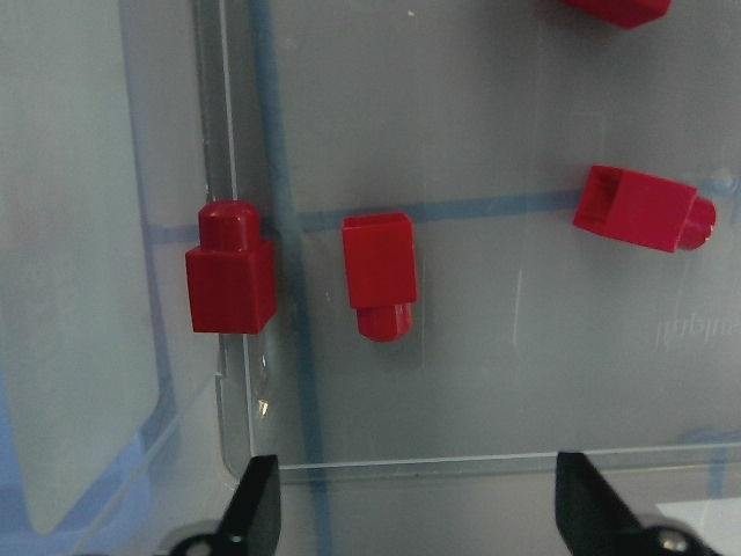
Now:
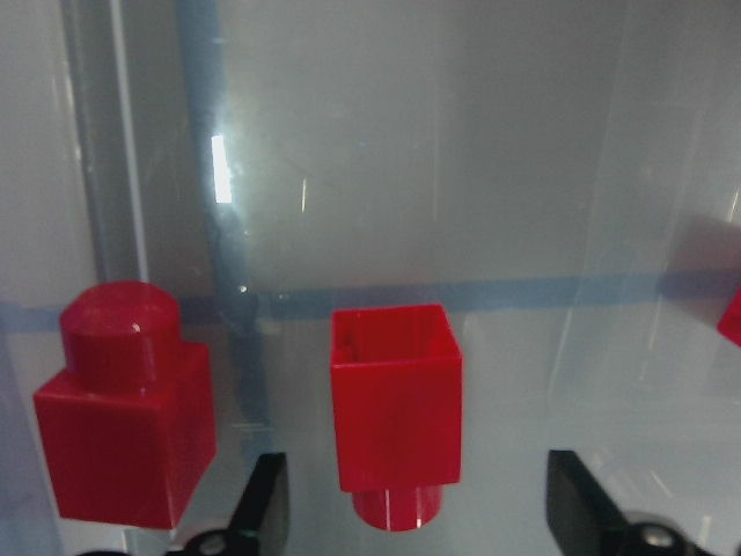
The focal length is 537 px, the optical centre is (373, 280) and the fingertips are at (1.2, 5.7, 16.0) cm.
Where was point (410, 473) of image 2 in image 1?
[388, 291]
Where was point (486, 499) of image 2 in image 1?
[447, 350]
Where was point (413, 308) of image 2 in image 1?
[388, 215]
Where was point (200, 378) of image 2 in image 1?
[268, 257]
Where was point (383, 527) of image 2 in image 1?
[377, 339]
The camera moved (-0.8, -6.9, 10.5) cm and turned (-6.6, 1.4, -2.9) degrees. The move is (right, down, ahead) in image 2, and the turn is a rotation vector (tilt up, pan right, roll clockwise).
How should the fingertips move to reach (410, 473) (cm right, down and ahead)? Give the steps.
Same point in image 1: (388, 291)
Lens distortion: small
Corrected for the turn = (388, 291) rotated by (6.6, -1.4, 2.9) degrees = (376, 229)
Disparity in y = 229 − 473 = -244 px
Pixels from centre = 229 − 280 = -51 px
Depth = (focal length × move down − pixels from centre × move ahead) / disparity = (537 × (-6.9) − (-51) × 10.5) / (-244) = (-3705.3 − (-535.5)) / (-244) = -3169.8 / (-244) = 13.0 cm
Right of the camera = (x − centre x) × depth / focal length = (410 − 373) × 13.0 / 537 = 0.9 cm
Down from the camera = (y − centre y) × depth / focal length = (473 − 280) × 13.0 / 537 = 4.7 cm
Offset = (right, down, depth) − fingertips = (0.9, 4.7, 13.0) − (1.2, 5.7, 16.0) = (-0.3, -1.0, -3.0) cm
Is that point where the fingertips would close? maybe
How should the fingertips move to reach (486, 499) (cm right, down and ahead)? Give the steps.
Same point in image 1: (447, 350)
Lens distortion: small
Corrected for the turn = (447, 350) rotated by (6.6, -1.4, 2.9) degrees = (431, 291)
Disparity in y = 291 − 499 = -208 px
Pixels from centre = 291 − 280 = 11 px
Depth = (focal length × move down − pixels from centre × move ahead) / disparity = (537 × (-6.9) − 11 × 10.5) / (-208) = (-3705.3 − 115.5) / (-208) = -3820.8 / (-208) = 18.4 cm
Right of the camera = (x − centre x) × depth / focal length = (486 − 373) × 18.4 / 537 = 3.9 cm
Down from the camera = (y − centre y) × depth / focal length = (499 − 280) × 18.4 / 537 = 7.5 cm
Offset = (right, down, depth) − fingertips = (3.9, 7.5, 18.4) − (1.2, 5.7, 16.0) = (2.7, 1.8, 2.4) cm
Is that point where the fingertips would close? no
